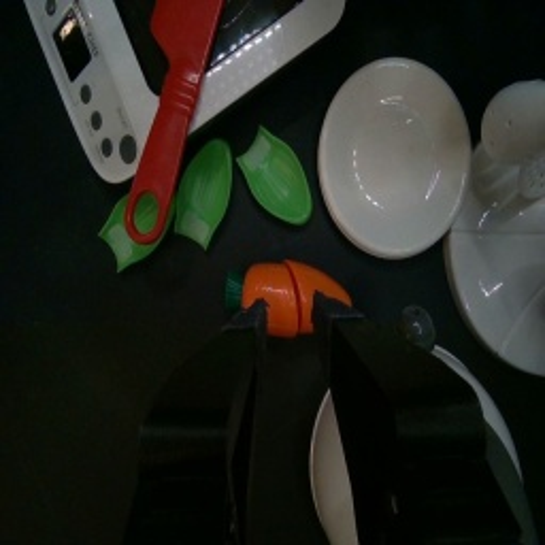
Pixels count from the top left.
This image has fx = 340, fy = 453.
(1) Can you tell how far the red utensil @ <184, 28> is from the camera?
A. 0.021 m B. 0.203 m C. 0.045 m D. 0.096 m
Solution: B.
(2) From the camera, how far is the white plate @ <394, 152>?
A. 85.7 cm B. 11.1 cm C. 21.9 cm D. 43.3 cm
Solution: C.
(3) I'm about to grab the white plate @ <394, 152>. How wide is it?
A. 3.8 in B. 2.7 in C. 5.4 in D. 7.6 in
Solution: A.
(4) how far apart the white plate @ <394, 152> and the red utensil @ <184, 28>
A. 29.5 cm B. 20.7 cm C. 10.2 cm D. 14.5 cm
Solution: D.
